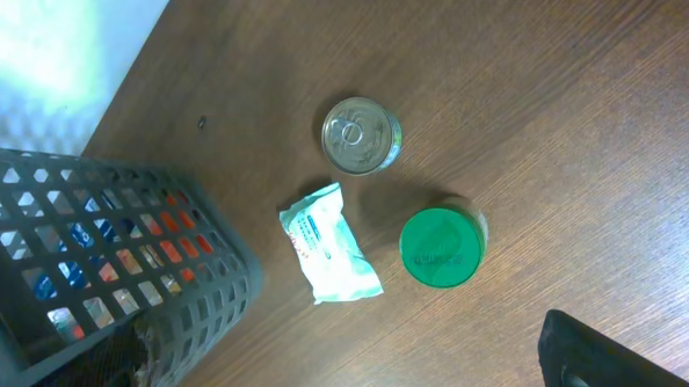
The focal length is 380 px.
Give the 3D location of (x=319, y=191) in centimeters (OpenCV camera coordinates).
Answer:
(-2.5, -0.2, 39.3)

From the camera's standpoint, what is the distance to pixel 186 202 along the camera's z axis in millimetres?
455

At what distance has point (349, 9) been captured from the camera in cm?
39.1

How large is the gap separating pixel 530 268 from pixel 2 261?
413 mm

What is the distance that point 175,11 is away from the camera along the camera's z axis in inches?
19.06

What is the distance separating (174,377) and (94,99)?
407mm

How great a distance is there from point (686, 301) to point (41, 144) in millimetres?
757

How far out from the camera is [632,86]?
30.0 cm

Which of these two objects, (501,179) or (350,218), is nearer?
(501,179)

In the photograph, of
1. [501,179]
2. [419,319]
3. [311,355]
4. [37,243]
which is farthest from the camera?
[311,355]

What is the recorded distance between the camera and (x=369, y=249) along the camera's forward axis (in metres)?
0.410

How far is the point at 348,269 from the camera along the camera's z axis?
15.06 inches

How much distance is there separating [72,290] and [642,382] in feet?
1.088

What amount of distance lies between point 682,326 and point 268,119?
44.2 cm

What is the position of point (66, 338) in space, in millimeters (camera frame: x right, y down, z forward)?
(-184, 96, 251)

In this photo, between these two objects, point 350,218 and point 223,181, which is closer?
point 350,218

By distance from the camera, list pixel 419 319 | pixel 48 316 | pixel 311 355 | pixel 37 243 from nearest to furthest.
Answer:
pixel 48 316 < pixel 37 243 < pixel 419 319 < pixel 311 355

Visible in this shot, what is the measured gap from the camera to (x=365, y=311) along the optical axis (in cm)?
42.0

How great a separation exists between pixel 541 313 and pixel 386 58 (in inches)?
11.37

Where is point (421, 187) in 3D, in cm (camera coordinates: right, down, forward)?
(7.9, -0.7, 38.0)

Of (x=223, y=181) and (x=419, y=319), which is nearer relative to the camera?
(x=419, y=319)

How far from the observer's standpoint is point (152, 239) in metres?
0.370

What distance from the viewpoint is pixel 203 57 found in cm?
47.4
